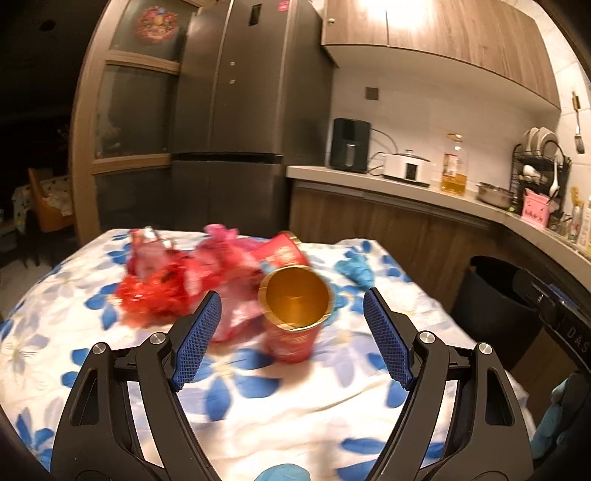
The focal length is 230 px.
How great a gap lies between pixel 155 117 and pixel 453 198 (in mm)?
1590

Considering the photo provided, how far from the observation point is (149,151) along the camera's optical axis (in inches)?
42.26

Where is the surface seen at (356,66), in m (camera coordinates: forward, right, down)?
(1.124, 0.414, -1.108)

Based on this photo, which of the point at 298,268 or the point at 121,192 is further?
the point at 121,192

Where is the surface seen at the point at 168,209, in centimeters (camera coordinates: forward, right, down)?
(123.7, -76.5, -16.1)

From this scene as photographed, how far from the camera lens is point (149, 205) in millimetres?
1159

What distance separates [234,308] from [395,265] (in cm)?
37.4

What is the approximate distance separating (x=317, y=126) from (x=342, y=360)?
4.024 feet

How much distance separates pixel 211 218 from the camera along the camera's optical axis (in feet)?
3.537

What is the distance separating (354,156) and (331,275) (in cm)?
88.8

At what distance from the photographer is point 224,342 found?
8.68 inches

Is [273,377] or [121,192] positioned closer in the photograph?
[273,377]

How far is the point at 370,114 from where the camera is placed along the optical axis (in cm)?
123.4

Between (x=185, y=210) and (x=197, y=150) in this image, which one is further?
(x=185, y=210)

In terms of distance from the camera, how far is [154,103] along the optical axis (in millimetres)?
980

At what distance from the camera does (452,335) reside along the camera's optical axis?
23.7cm

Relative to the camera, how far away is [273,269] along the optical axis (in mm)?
252
